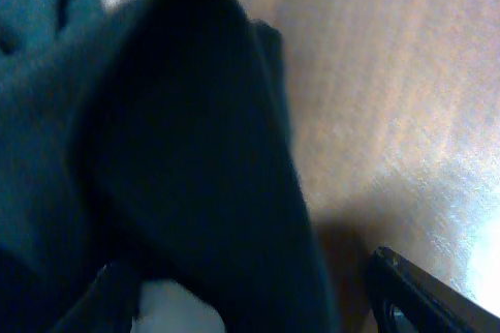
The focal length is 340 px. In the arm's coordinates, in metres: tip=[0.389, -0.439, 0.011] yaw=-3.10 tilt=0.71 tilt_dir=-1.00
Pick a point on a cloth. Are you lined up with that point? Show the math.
Cloth: pixel (105, 157)
Going straight down, the gripper lands at: (251, 266)
Error right in the picture ≈ -0.040 m
Error up in the picture ≈ 0.031 m
Picture right, in the arm's axes = (cos(yaw), sin(yaw)) = (cos(-3.10), sin(-3.10)) = (-0.999, -0.042)
Picture up, in the arm's axes = (-sin(yaw), cos(yaw)) = (0.042, -0.999)
Move = error right × picture right + error up × picture up = -0.040 × (-0.999, -0.042) + 0.031 × (0.042, -0.999) = (0.041, -0.029) m
Target = tip + move = (0.389, -0.439) + (0.041, -0.029) = (0.430, -0.468) m
Length of the move = √(0.041² + (-0.029)²) = 0.050 m
Lined up (within 0.02 m)? 0.050 ≥ 0.02, so no
